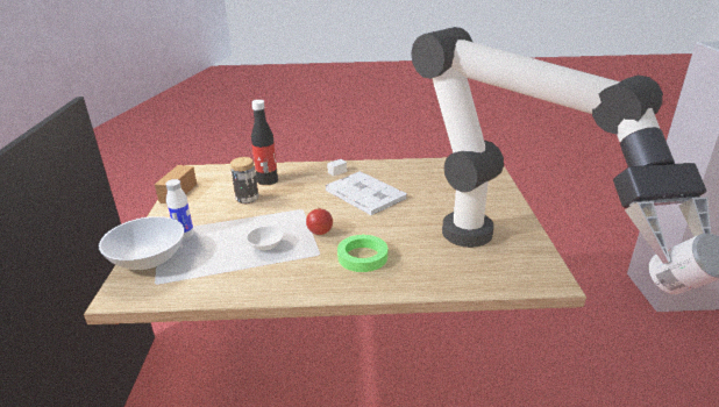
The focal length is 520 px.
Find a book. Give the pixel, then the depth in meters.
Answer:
[365, 192], 1.366 meters

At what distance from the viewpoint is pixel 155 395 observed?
1.685 m

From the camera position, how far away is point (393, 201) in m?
1.332

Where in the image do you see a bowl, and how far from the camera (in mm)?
[264, 237], 1198 mm

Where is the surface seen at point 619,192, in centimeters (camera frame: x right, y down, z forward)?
(45.4, -1.9, 89.8)

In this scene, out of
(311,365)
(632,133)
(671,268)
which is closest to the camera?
(671,268)

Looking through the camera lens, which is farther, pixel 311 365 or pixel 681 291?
pixel 311 365

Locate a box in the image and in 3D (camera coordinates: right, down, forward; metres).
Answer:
(180, 175), at (-0.477, -0.076, 1.385)

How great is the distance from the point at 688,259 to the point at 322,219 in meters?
0.709

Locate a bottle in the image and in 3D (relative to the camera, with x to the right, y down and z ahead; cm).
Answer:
(179, 207), at (-40.8, 0.9, 117.6)

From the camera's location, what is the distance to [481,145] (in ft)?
3.554

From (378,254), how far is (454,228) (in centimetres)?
19.1

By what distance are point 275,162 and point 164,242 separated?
0.386 meters

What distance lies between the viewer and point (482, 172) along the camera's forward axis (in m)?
1.068

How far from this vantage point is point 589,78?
37.77 inches

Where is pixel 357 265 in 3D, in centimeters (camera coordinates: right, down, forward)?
(-0.4, 13.0, 107.7)

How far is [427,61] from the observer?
1.051 m

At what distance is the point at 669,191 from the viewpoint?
2.835 feet

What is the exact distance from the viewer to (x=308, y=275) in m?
1.080

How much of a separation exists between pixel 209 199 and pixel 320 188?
0.295 m
